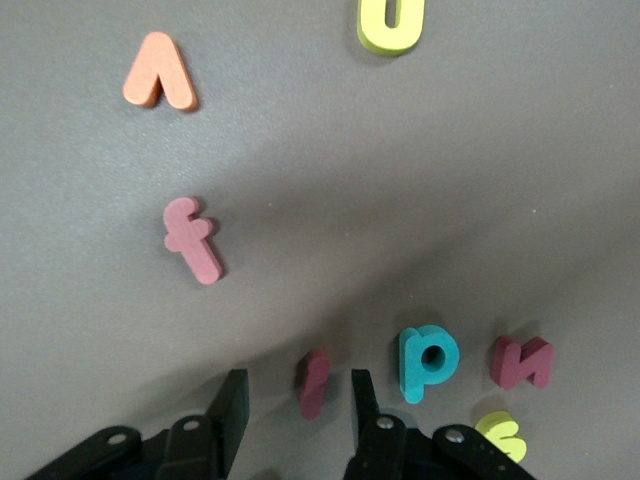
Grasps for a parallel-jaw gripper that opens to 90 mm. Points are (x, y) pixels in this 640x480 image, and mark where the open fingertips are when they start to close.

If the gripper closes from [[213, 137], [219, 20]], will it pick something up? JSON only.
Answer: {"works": false, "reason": "slips"}

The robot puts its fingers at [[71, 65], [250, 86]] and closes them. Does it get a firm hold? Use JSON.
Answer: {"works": true}

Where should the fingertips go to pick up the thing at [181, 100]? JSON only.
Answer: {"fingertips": [[113, 128], [207, 31]]}

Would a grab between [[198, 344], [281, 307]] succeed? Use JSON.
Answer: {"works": false, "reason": "misses"}

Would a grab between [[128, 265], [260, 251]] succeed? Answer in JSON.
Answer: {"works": true}

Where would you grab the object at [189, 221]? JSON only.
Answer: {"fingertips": [[138, 249], [243, 231]]}

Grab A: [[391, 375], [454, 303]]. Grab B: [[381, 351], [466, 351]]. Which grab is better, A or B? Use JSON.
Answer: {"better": "B", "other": "slips"}

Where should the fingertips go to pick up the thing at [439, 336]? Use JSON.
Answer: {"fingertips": [[373, 368], [475, 353]]}

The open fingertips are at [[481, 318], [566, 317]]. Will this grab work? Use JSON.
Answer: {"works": false, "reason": "misses"}

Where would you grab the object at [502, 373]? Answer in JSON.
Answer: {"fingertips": [[471, 361], [564, 358]]}

